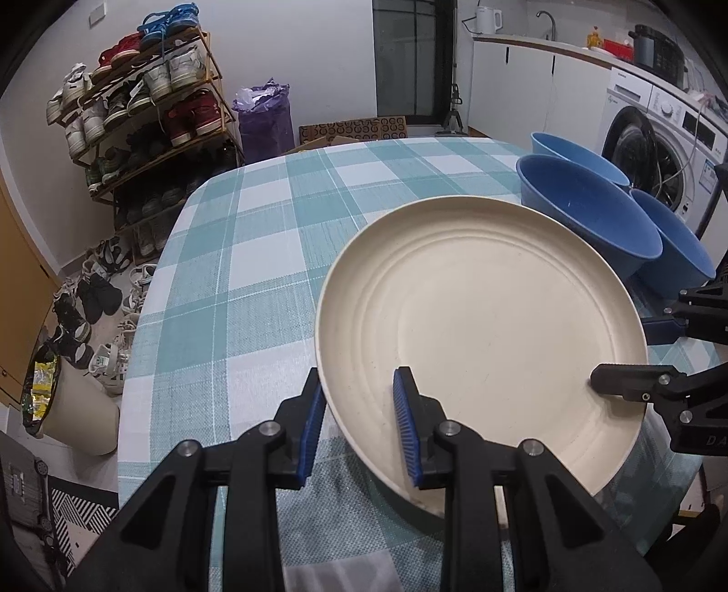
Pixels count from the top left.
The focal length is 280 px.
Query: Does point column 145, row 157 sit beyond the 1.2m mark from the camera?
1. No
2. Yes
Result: 1.
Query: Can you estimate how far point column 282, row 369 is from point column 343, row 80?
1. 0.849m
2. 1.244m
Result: 2.
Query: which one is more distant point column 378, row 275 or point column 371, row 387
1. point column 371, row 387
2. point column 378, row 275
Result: 2.
